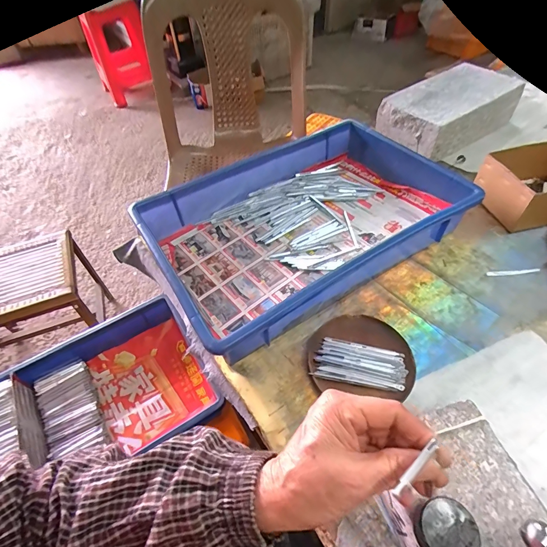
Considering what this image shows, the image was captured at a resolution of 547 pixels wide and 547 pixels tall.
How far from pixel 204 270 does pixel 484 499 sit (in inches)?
15.63

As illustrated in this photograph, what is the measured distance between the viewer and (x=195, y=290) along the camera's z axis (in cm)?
48.0

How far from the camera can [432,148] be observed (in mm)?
603

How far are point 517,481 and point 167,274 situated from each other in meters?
0.38

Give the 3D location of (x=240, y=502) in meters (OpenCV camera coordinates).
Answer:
(-0.021, 0.144, 0.214)

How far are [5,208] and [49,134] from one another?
395 mm

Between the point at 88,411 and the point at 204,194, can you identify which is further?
the point at 88,411

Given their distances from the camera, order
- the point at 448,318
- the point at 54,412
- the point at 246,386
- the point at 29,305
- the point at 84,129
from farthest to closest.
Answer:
1. the point at 84,129
2. the point at 29,305
3. the point at 54,412
4. the point at 448,318
5. the point at 246,386

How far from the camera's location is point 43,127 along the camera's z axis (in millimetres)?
1599

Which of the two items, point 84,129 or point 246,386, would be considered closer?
point 246,386

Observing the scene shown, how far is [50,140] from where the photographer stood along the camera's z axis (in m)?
1.66

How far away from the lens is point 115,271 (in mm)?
1199

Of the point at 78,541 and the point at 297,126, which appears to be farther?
the point at 297,126

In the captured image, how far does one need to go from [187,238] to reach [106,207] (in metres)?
1.06

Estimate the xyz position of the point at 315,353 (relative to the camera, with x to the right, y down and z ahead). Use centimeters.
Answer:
(4.8, 9.3, 39.3)

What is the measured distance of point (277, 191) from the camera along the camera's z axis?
581 millimetres

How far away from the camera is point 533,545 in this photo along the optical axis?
19.0 cm

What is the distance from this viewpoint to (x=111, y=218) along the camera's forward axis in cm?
141.3

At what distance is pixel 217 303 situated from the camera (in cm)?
46.0

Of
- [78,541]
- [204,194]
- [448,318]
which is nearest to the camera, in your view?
[78,541]

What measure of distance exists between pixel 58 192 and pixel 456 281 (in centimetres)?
168.3

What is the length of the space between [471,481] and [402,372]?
0.12 metres

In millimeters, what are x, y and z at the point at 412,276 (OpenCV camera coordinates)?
(194, 4, 476)
